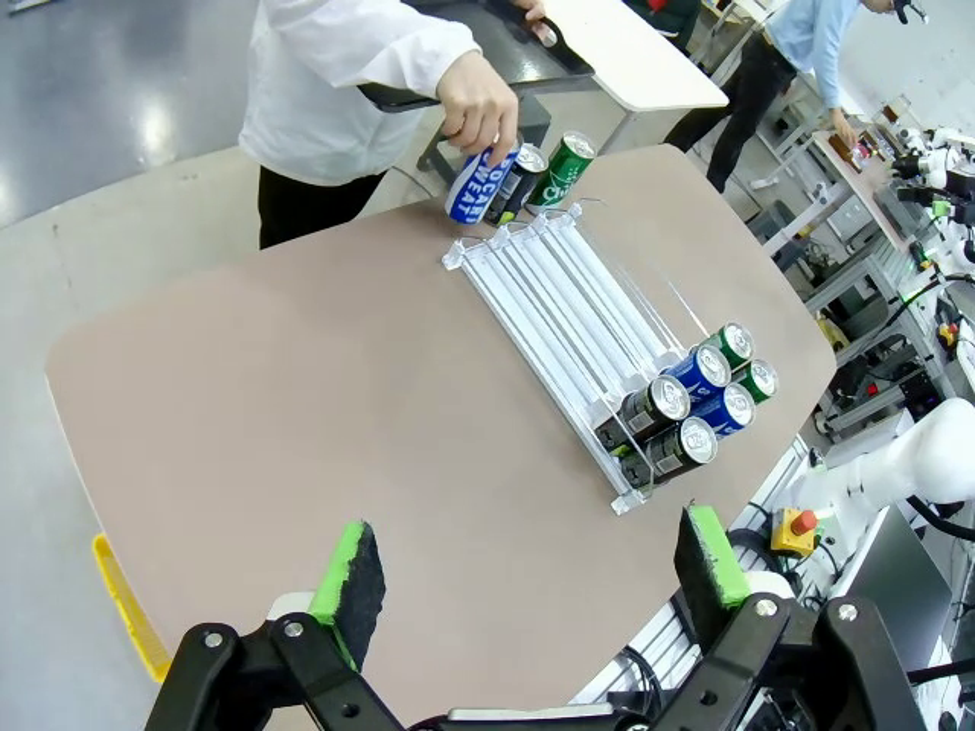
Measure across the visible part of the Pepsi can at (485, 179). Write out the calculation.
Real size ≈ 4.8 cm
Opposite edges: (463, 167), (499, 188)
Size in the image = √((499 - 463)² + (188 - 167)²) = 42 px
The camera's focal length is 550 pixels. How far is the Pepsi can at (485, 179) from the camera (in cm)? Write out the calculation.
Depth = focal length × real size / size in the image = 550 × 4.8 / 42 = 62.9 cm
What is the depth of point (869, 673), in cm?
7.5
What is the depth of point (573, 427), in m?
0.657
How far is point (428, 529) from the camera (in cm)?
53.7
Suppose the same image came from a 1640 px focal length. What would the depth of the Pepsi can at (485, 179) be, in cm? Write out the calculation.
Depth = focal length × real size / size in the image = 1640 × 4.8 / 42 = 187.4 cm
